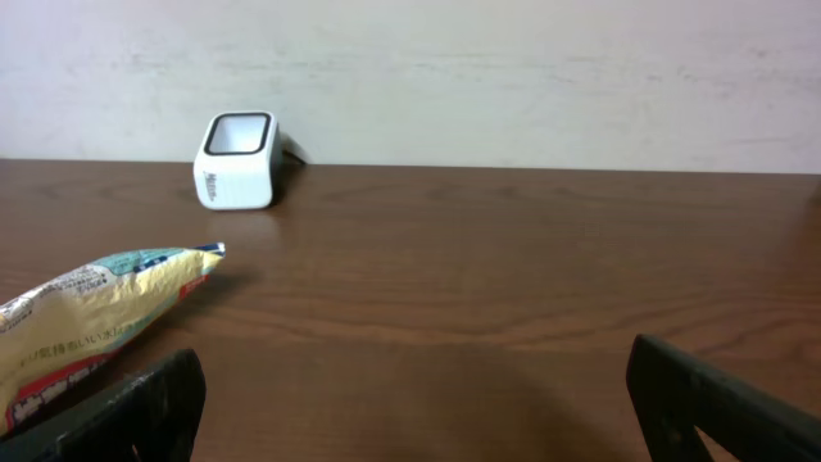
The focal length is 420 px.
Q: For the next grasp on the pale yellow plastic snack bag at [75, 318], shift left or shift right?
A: left
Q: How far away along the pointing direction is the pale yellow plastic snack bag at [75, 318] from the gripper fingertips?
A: 13.2 cm
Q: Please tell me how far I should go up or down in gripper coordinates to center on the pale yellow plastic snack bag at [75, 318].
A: down by 8.2 cm
